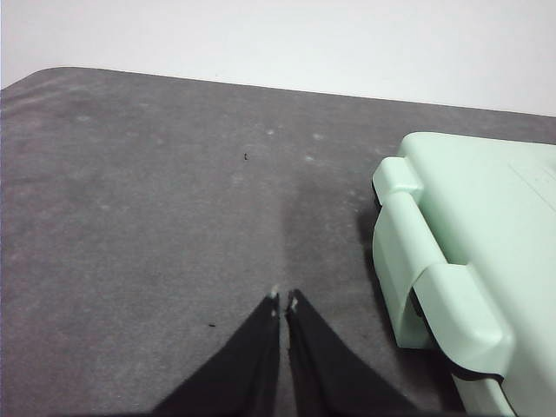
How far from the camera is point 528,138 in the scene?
0.608 m

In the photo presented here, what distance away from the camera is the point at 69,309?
0.821 ft

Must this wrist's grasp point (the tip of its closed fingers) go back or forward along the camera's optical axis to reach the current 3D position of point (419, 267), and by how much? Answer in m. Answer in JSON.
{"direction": "forward", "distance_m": 0.094}

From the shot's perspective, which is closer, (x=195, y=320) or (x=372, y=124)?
(x=195, y=320)

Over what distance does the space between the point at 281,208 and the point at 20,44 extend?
0.561 metres

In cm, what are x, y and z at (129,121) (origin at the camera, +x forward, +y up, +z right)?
(50.0, 11.1, -19.5)

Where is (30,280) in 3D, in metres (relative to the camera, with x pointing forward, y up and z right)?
(0.267, -0.048, -0.171)

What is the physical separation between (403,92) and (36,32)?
1.999 feet

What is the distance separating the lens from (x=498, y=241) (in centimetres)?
21.4

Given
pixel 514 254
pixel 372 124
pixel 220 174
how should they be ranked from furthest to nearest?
pixel 372 124
pixel 220 174
pixel 514 254

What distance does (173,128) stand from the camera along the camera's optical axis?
496 millimetres

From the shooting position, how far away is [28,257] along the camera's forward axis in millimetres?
283

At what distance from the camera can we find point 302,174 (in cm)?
43.4

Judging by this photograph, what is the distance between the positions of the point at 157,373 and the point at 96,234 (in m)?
0.141

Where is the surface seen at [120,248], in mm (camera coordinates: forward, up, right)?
(303, -30, -125)

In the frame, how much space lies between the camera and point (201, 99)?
59.9 centimetres

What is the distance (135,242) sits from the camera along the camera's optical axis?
0.309 meters

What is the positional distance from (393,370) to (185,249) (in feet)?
0.566

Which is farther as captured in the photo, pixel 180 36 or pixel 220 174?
pixel 180 36

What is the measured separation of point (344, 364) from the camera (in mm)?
79

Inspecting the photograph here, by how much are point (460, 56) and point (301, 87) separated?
0.887 ft

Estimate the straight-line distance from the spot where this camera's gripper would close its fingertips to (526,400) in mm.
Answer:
115

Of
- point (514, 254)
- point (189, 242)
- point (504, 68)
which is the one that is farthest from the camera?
point (504, 68)

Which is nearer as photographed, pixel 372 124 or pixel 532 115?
pixel 372 124

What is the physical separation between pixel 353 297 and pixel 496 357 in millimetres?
121

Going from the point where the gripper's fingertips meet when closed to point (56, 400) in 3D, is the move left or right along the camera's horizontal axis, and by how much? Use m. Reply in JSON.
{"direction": "left", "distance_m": 0.117}

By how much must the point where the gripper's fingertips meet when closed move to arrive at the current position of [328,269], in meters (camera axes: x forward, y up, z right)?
(0.185, -0.018, 0.034)
